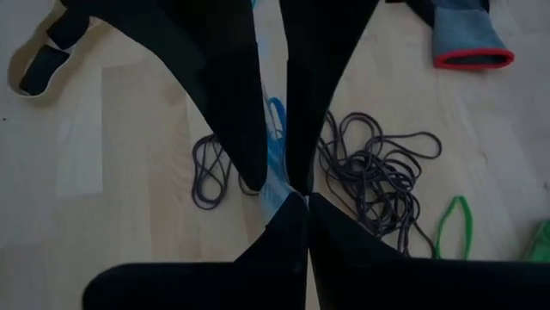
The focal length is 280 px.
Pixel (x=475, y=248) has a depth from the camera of 0.264 meters.
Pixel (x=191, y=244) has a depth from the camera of 0.252 meters.
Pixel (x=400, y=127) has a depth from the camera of 0.297 meters.
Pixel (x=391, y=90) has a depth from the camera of 0.309 meters.
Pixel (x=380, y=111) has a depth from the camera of 0.301 meters.
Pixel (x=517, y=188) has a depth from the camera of 0.284 meters.
